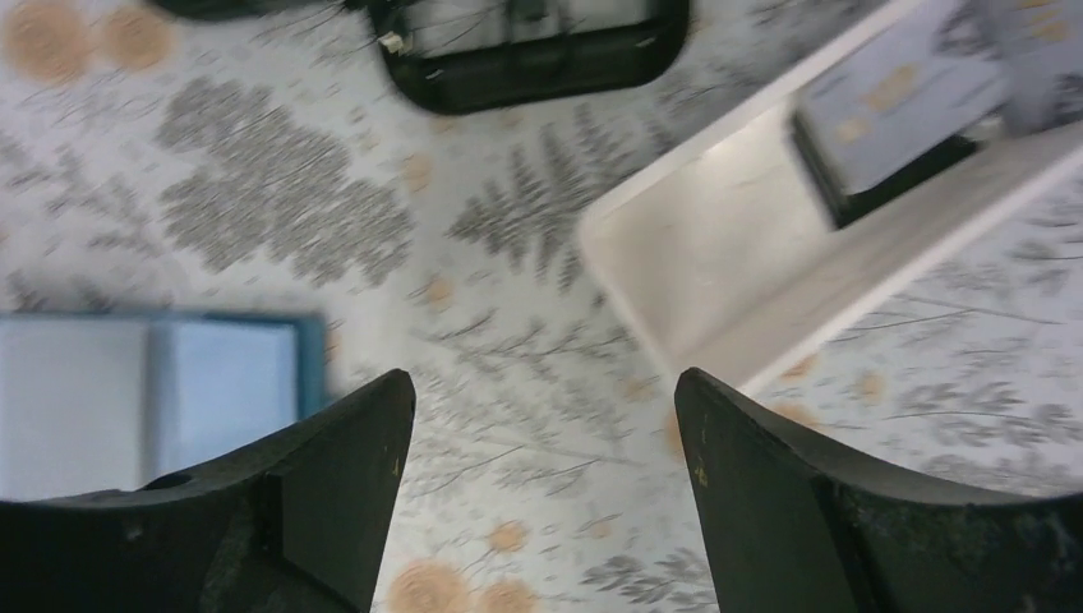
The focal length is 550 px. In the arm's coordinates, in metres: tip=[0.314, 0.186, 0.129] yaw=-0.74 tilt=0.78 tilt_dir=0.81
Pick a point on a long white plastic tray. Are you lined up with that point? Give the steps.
Long white plastic tray: pixel (690, 256)
Going straight down, the gripper lands at: (543, 326)
Gap right in the picture ≈ 0.073 m
Gap up in the picture ≈ 0.034 m
Picture right, in the arm's axes = (cos(yaw), sin(yaw)) = (cos(-0.74), sin(-0.74)) = (0.738, -0.674)
Picture up, in the arm's axes = (-sin(yaw), cos(yaw)) = (0.674, 0.738)
Move = gap right × picture right + gap up × picture up = 0.073 × (0.738, -0.674) + 0.034 × (0.674, 0.738) = (0.077, -0.024) m
Target = tip + move = (0.314, 0.186) + (0.077, -0.024) = (0.391, 0.162) m
Distance to move = √(0.077² + (-0.024)²) = 0.081 m
Lined up (within 0.02 m)? 0.081 ≥ 0.02, so no
